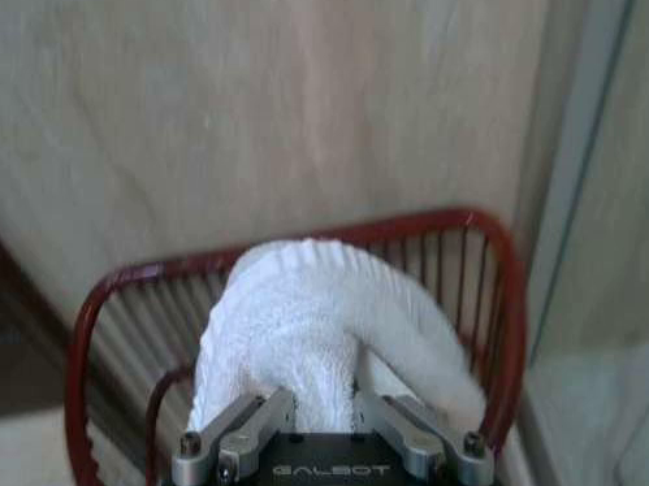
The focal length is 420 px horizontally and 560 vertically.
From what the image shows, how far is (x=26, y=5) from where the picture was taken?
291 millimetres

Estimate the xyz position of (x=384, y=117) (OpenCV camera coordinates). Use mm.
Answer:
(50, -80, 364)

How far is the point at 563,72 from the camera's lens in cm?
33.9

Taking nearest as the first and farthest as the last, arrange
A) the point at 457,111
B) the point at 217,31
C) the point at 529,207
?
the point at 217,31 → the point at 457,111 → the point at 529,207

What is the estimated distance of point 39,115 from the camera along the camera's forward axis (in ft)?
1.114

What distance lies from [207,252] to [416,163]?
0.218m

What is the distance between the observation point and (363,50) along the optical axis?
330 mm

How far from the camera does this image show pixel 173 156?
370 millimetres

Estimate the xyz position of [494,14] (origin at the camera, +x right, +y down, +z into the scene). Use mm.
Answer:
(125, -127, 323)

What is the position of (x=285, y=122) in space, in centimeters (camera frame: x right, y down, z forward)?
(-3.4, -7.7, 36.1)

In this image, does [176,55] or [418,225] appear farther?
[418,225]

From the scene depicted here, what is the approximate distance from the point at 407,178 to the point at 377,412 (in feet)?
0.897

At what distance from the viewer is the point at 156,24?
0.307 m

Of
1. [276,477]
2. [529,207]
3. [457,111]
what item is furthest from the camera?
[529,207]

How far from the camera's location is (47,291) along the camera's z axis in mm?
457

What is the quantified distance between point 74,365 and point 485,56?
40.8 cm

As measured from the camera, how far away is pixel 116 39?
1.017ft

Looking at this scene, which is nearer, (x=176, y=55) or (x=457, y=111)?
(x=176, y=55)

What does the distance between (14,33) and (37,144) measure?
0.079 meters

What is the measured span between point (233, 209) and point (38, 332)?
273mm

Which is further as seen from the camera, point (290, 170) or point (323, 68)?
point (290, 170)

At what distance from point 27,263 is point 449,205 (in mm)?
439

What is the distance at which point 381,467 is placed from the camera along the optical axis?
132mm
